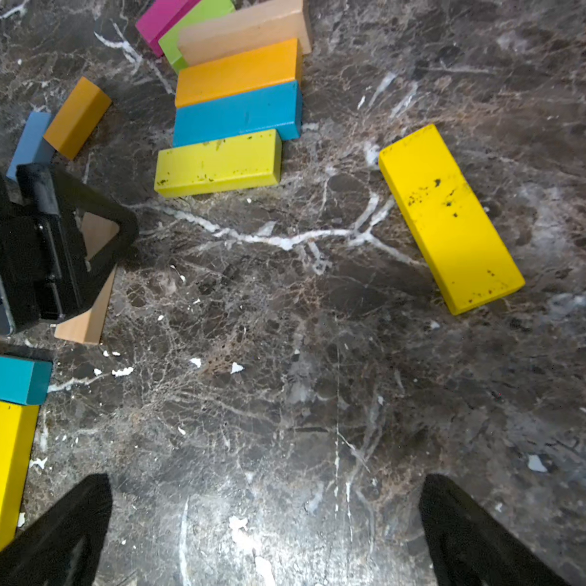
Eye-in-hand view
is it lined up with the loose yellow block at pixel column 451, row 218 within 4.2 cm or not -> no
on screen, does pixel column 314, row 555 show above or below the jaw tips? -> Pixel column 314, row 555 appears below the jaw tips in the picture.
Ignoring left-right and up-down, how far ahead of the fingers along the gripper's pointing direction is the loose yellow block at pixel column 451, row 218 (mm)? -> Still 100 mm.
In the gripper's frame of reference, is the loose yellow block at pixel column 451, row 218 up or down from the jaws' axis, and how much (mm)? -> It's 49 mm up.
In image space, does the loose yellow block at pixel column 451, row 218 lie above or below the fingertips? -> In the image, the loose yellow block at pixel column 451, row 218 is above the fingertips.
